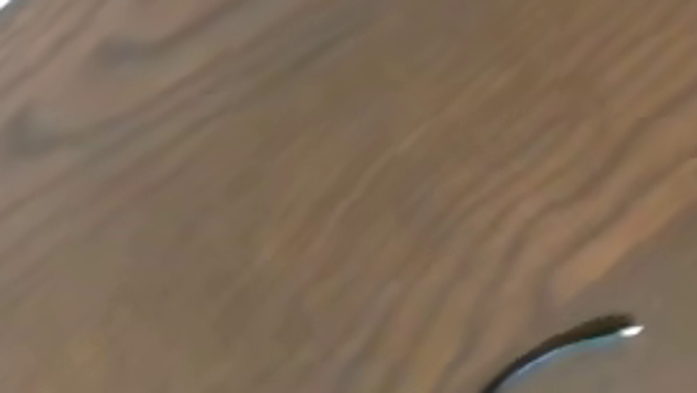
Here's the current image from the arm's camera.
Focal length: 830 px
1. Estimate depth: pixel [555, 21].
0.460 m
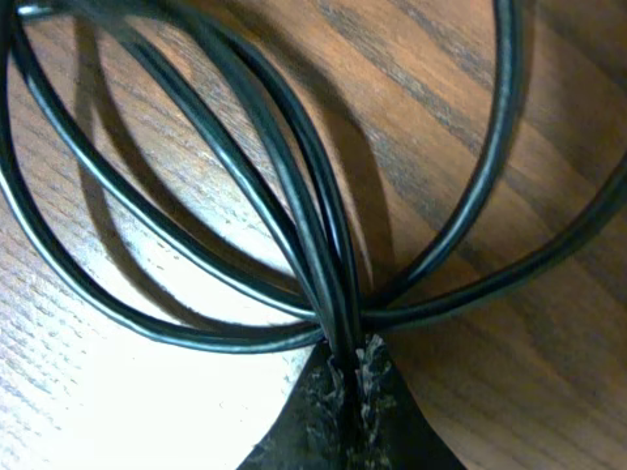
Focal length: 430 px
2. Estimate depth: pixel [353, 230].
0.096 m
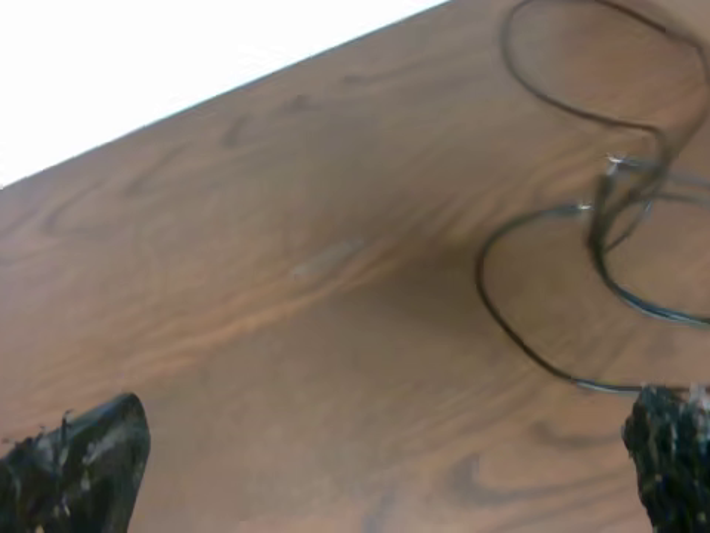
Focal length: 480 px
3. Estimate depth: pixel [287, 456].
0.407 m
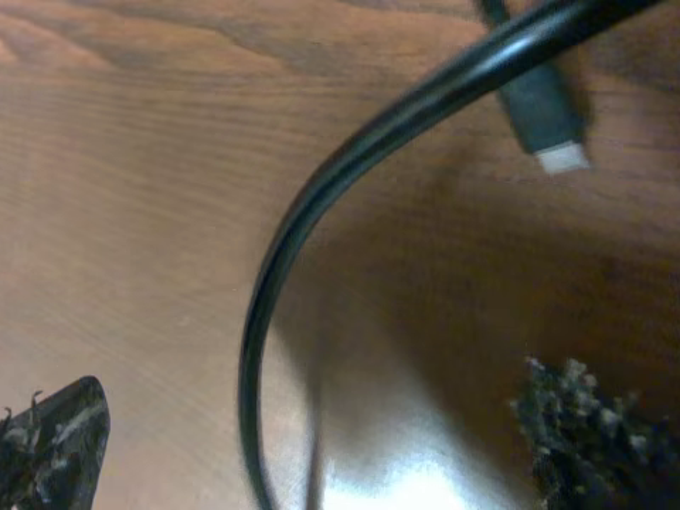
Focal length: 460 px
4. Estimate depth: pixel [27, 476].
0.073 m
